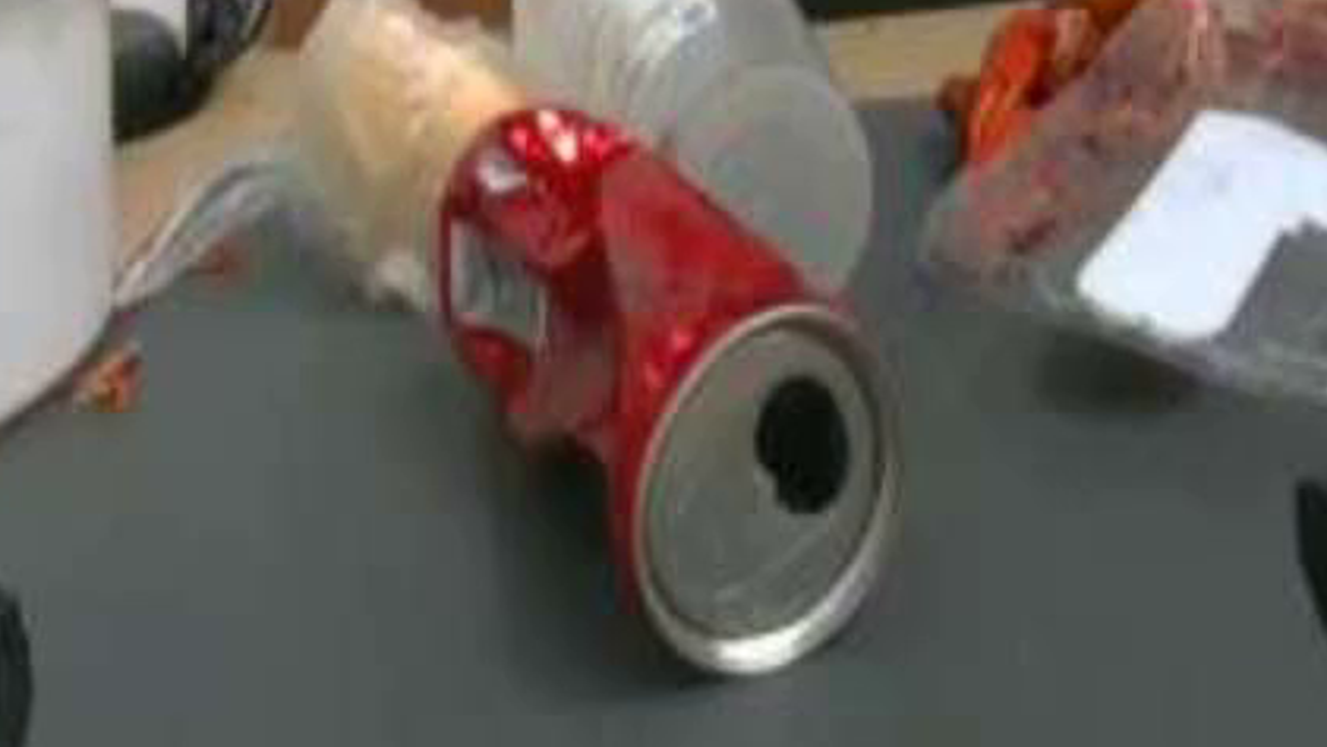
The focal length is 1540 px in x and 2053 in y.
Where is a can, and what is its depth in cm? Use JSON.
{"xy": [638, 332], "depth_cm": 26.7}
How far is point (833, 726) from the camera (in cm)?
26.4
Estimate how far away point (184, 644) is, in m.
0.31
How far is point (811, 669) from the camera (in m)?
0.28
